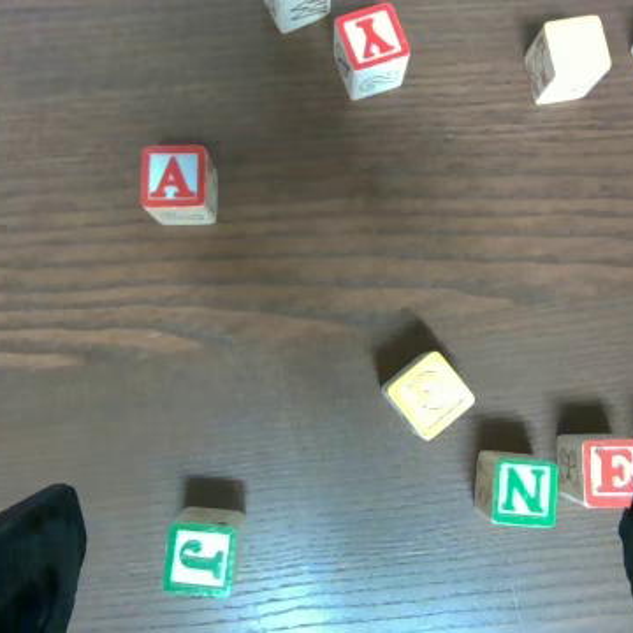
from the camera's view, the green-lettered cube at column 201, row 554 is, relative to the yellow-faced cube at column 428, row 394, on the left.
Vertical direction in the photo, the yellow-faced cube at column 428, row 394 to the green-lettered cube at column 201, row 554: down.
